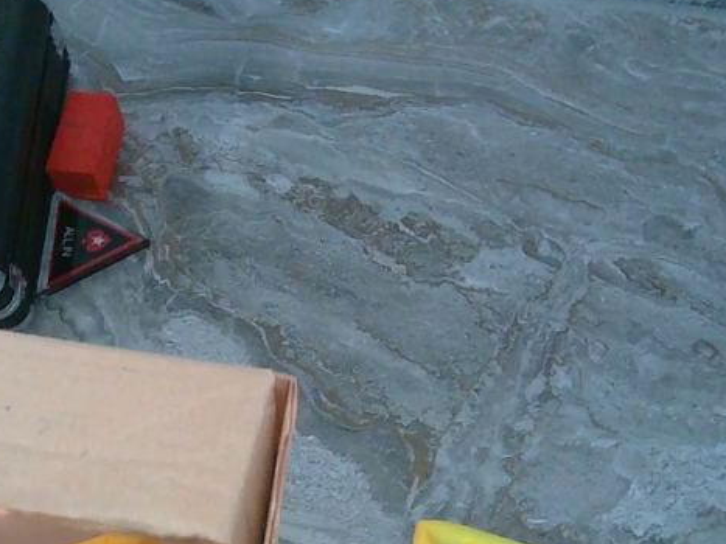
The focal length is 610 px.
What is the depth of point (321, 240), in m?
0.370
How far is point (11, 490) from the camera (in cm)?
8.3
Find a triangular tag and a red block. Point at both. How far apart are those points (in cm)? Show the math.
Triangular tag: at (92, 243), depth ≈ 36.0 cm
Red block: at (84, 142), depth ≈ 36.0 cm
Difference in the image plane ≈ 6.1 cm
Depth difference = 36.0 − 36.0 = 0.0 cm
Straight-line distance = √(difference in the image plane² + depth difference²) = √(6.1² + 0.0²) = 6.1 cm
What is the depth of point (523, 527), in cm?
30.8
